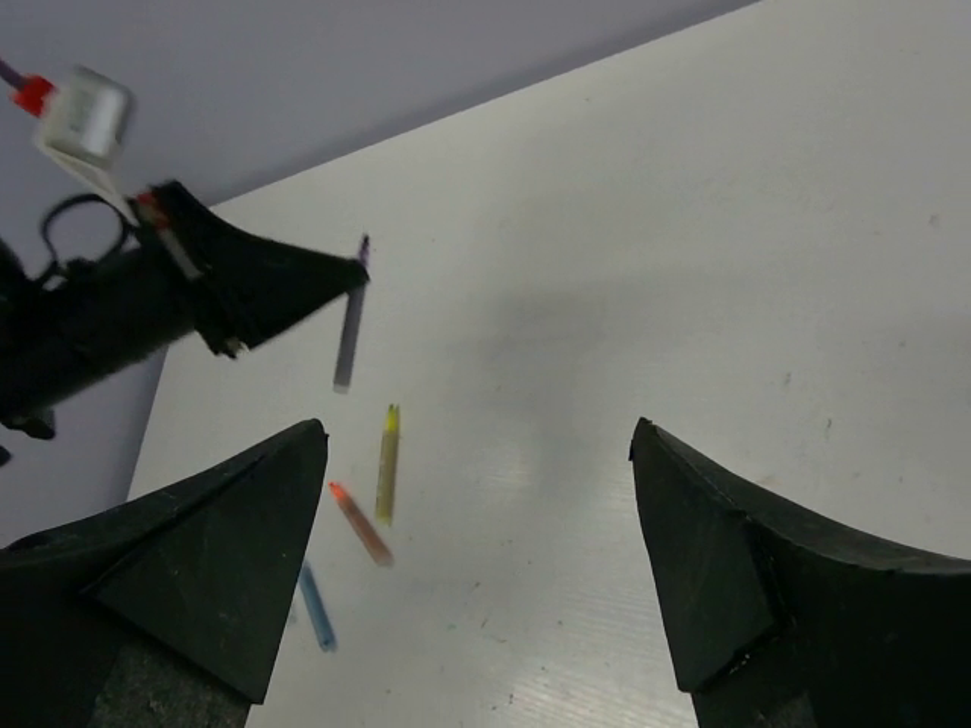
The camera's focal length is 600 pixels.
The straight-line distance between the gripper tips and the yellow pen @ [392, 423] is four hundred seven millimetres.
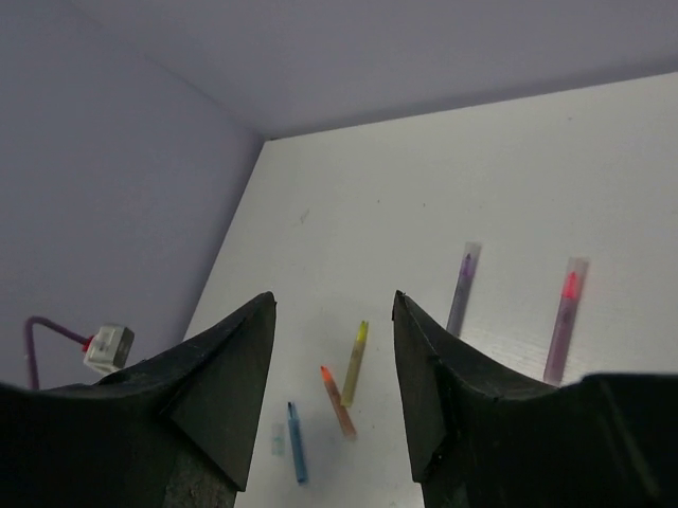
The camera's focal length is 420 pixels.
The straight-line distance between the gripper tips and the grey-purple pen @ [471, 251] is three hundred fifty-six millimetres.
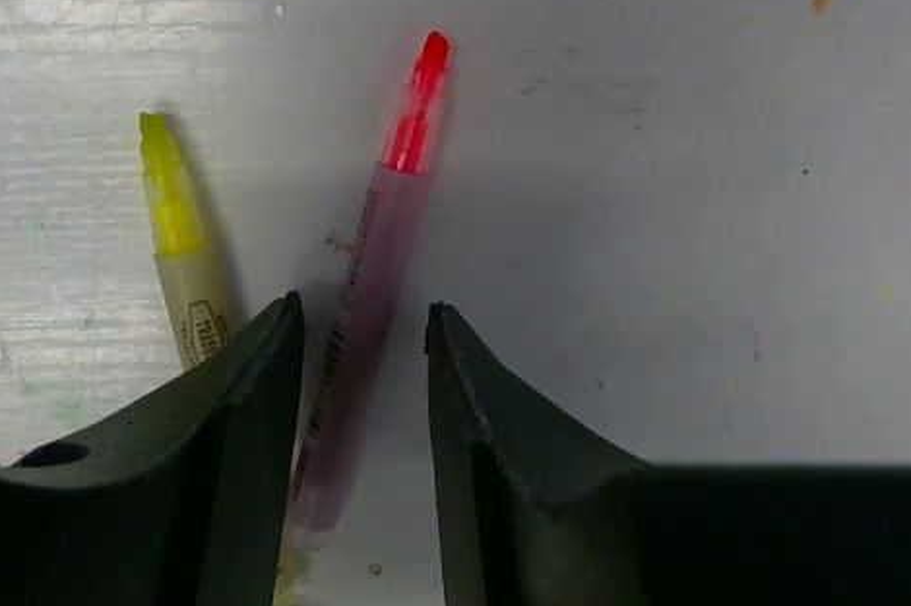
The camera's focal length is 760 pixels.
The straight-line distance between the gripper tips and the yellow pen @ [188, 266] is thirty-five millimetres.
